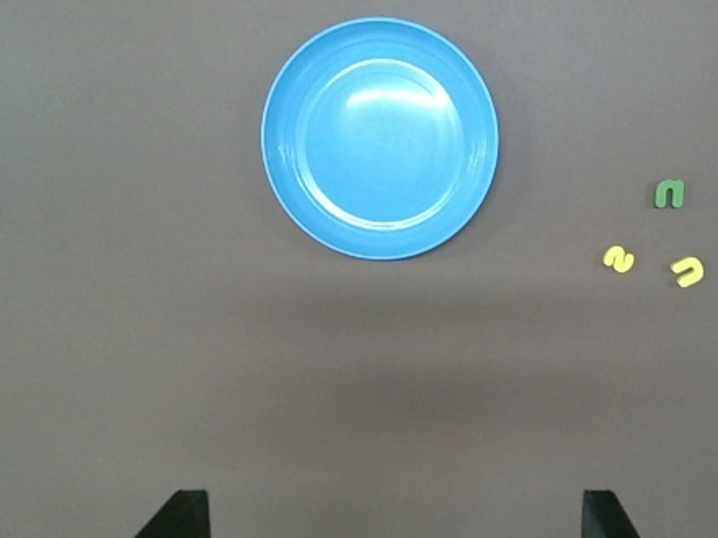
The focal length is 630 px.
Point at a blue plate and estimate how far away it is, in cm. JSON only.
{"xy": [379, 123], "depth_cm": 53.8}
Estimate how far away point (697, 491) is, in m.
0.595
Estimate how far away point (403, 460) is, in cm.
59.6
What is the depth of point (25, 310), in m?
0.581
